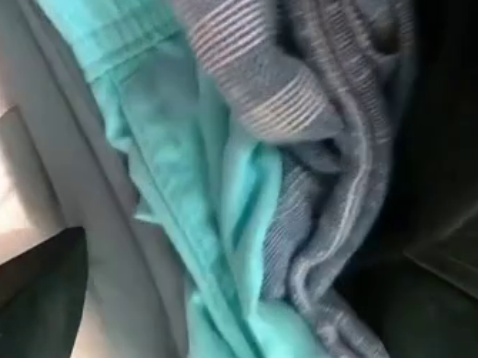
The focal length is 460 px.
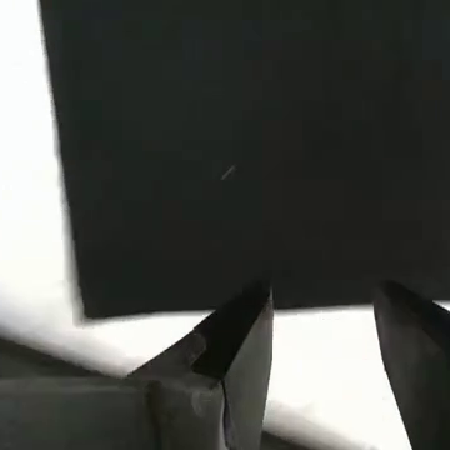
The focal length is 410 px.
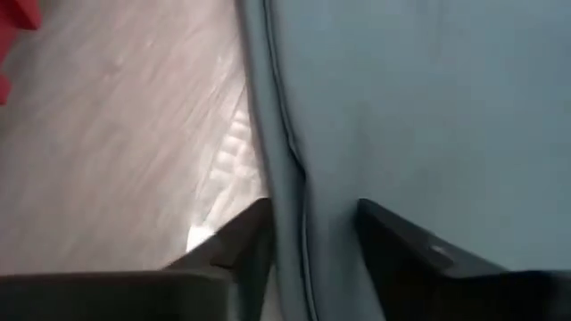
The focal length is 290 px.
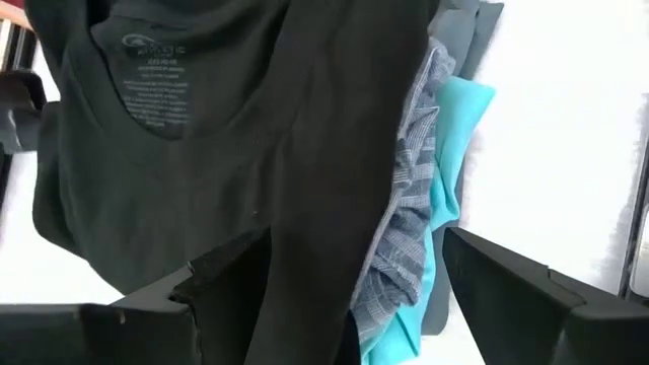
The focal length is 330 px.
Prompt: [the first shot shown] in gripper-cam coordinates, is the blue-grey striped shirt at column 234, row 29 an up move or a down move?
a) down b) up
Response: b

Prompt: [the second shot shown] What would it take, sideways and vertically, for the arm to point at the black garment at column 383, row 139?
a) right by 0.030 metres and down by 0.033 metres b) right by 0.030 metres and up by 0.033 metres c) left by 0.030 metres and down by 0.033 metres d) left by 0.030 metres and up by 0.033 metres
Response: b

